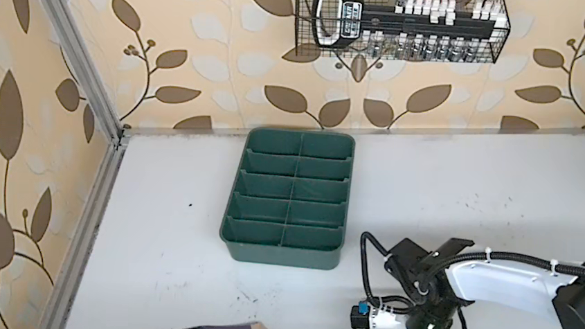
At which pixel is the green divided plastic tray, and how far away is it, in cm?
(284, 208), 100.6 cm
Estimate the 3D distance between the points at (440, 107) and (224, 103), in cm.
51.0
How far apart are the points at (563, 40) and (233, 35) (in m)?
0.694
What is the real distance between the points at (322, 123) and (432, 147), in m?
0.272
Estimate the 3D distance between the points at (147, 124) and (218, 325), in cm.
58.2
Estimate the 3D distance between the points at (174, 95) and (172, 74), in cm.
6.6
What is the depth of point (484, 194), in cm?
110.4
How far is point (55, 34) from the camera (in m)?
1.021
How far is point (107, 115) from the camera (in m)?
1.206
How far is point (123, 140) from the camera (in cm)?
124.9
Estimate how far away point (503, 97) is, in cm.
118.7
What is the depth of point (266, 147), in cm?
111.2
